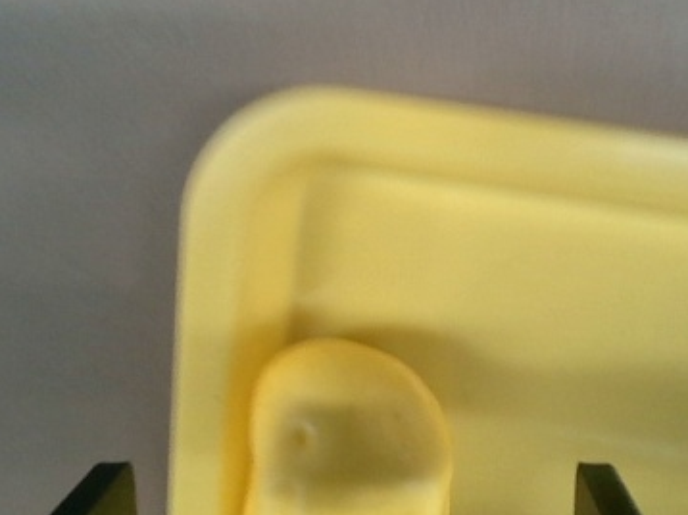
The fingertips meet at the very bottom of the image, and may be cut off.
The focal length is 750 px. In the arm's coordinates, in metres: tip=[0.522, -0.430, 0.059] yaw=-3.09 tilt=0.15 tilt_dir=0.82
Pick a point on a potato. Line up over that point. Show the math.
Potato: pixel (344, 508)
Where the gripper would land: (376, 446)
Offset right in the picture ≈ -0.009 m
Offset up in the picture ≈ -0.017 m
Picture right, in the arm's axes = (cos(yaw), sin(yaw)) = (cos(-3.09), sin(-3.09)) = (-0.999, -0.052)
Picture up, in the arm's axes = (-sin(yaw), cos(yaw)) = (0.052, -0.999)
Move = offset right × picture right + offset up × picture up = -0.009 × (-0.999, -0.052) + (-0.017) × (0.052, -0.999) = (0.008, 0.017) m
Target = tip + move = (0.522, -0.430) + (0.008, 0.017) = (0.530, -0.413) m
Length of the move = √(0.008² + 0.017²) = 0.019 m
Lined up already (within 0.02 m)? 0.019 < 0.02, so yes
